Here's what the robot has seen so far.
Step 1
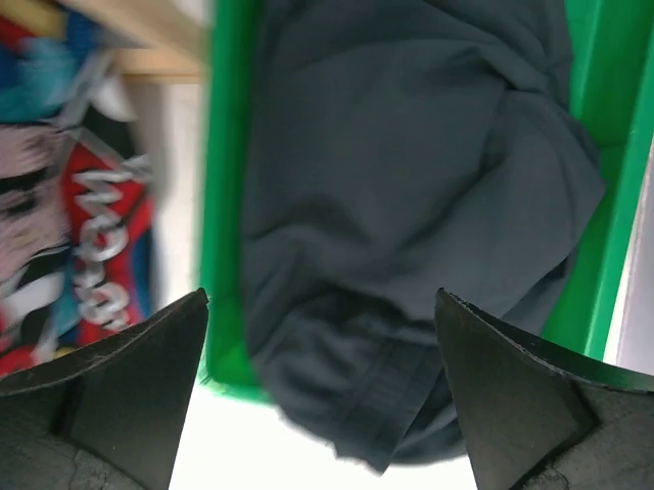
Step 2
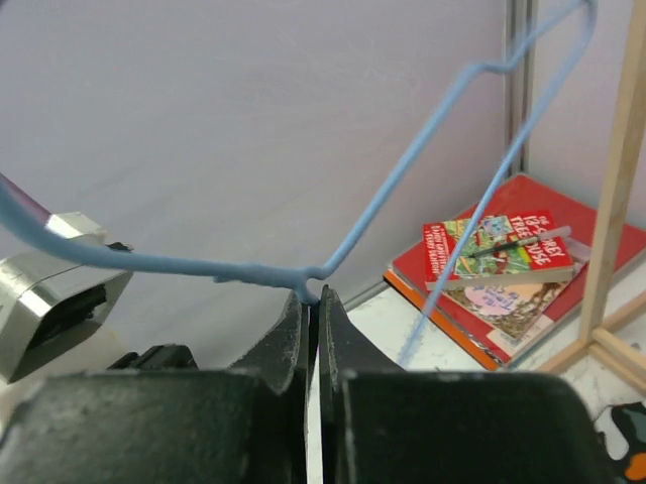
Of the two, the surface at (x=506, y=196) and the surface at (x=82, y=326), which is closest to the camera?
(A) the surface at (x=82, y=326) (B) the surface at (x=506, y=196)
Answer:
A
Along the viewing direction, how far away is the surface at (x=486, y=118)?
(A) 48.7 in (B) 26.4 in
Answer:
B
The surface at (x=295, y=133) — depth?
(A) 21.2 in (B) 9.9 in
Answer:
A
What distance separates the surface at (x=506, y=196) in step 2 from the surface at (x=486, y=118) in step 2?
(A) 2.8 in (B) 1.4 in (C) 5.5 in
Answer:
C
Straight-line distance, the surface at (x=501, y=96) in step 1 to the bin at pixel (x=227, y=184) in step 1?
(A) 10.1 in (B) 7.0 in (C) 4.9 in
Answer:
B
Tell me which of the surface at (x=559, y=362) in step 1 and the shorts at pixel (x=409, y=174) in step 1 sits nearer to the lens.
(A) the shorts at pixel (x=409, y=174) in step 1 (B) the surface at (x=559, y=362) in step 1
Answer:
B
